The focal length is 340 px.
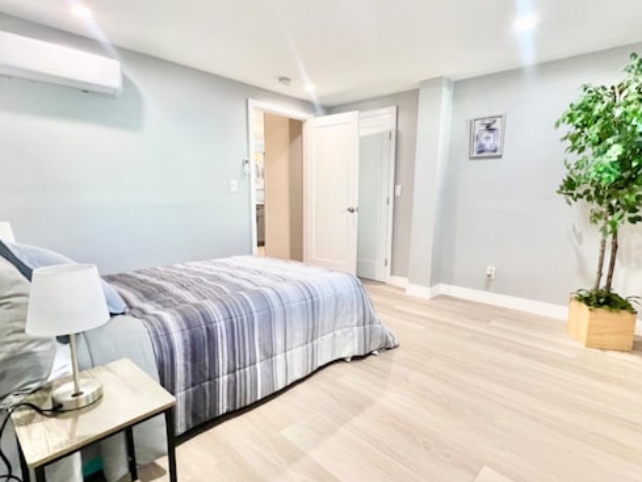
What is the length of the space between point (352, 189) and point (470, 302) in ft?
6.02

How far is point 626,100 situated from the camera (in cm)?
215

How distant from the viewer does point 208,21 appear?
8.24ft

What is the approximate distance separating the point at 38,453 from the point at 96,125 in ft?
9.04

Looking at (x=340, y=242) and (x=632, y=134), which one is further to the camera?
(x=340, y=242)

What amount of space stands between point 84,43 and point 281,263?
2.30m

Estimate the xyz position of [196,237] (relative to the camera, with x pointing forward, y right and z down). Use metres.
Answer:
(3.60, -1.25, -0.04)

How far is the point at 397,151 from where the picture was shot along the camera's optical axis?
401cm

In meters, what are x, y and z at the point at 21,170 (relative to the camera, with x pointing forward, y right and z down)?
(2.65, -2.12, -0.50)

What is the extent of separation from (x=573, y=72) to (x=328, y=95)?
2.52 m

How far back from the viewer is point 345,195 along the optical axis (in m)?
4.11

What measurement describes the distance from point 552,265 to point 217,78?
3.75m

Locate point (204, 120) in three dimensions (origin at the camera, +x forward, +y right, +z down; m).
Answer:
(3.54, -1.14, -1.21)

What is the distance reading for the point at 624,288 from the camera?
263 centimetres

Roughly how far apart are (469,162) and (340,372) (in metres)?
2.57

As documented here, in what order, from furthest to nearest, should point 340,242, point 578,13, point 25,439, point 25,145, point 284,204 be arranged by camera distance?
point 284,204 > point 340,242 > point 25,145 > point 578,13 > point 25,439

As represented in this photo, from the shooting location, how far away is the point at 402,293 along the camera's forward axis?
386 cm

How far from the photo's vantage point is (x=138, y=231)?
3.22m

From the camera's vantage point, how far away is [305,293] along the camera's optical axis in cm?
206

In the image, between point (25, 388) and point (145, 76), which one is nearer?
point (25, 388)

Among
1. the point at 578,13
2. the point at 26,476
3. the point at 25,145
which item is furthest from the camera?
the point at 25,145

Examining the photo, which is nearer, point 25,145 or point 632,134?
point 632,134

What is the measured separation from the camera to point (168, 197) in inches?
133
